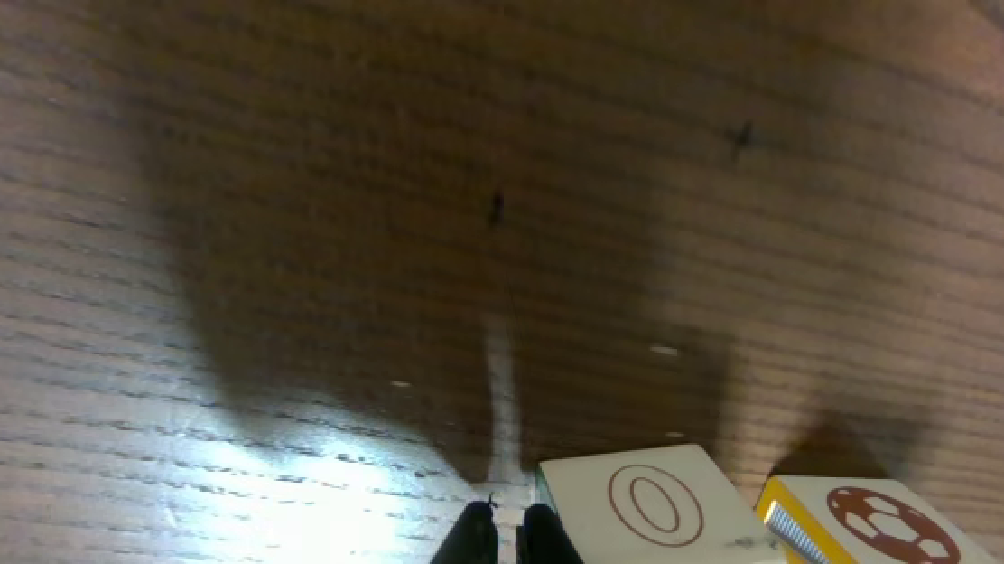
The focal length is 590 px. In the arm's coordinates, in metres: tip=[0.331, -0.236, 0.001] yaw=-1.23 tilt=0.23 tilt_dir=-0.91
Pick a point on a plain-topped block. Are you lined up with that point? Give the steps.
Plain-topped block: at (681, 554)
Going straight down, the gripper lands at: (489, 492)
Offset right in the picture: about 0.023 m
Offset up in the picture: about 0.006 m (measured parallel to the ground, though from here the point appears below the landing spot)
Picture right, in the arm's axes = (cos(yaw), sin(yaw)) = (cos(-1.23), sin(-1.23)) = (0.334, -0.942)
Picture up, in the arm's axes = (-sin(yaw), cos(yaw)) = (0.942, 0.334)
Move = offset right * picture right + offset up * picture up = 0.023 * (0.334, -0.942) + 0.006 * (0.942, 0.334) = (0.013, -0.020) m
Goal = tip + move = (0.331, -0.236) + (0.013, -0.020) = (0.344, -0.256) m
Length of the move = sqrt(0.013^2 + (-0.020)^2) = 0.024 m
Lined up (within 0.02 m)? 0.024 >= 0.02, so no
